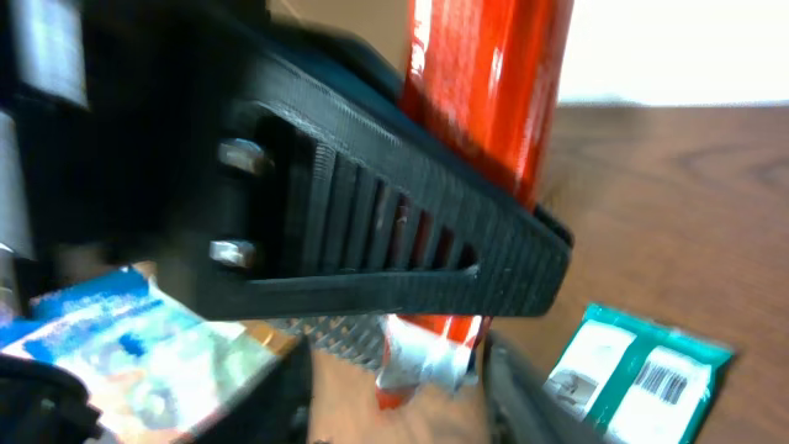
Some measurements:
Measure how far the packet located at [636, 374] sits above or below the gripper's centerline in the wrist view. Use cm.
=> 21.9 centimeters down in the tool frame.
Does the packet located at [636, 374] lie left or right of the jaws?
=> Right, I think.
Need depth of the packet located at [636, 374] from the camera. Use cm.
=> Maybe 37.7 centimeters.
